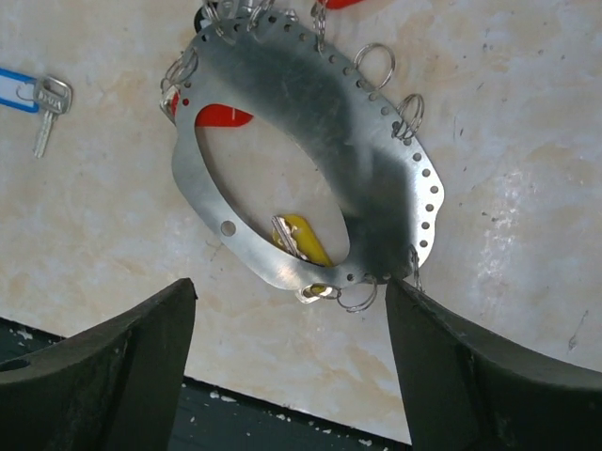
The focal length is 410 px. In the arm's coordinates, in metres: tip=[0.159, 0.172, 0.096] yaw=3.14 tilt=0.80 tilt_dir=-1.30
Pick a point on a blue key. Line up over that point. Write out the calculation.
Blue key: pixel (8, 85)
Going straight down, the gripper lands at: (332, 249)
Error right in the picture: about -0.211 m
Error up in the picture: about 0.101 m
Picture right, in the arm's axes = (cos(yaw), sin(yaw)) = (cos(3.14), sin(3.14)) = (-1.000, 0.002)
Picture up, in the arm's axes = (-sin(yaw), cos(yaw)) = (-0.002, -1.000)
Move = error right * picture right + error up * picture up = -0.211 * (-1.000, 0.002) + 0.101 * (-0.002, -1.000) = (0.211, -0.101) m
New position = tip + move = (0.159, 0.172) + (0.211, -0.101) = (0.370, 0.071) m
Length of the move = sqrt(0.211^2 + (-0.101)^2) = 0.234 m
Lined up before the move (within 0.02 m)? 0.234 >= 0.02, so no
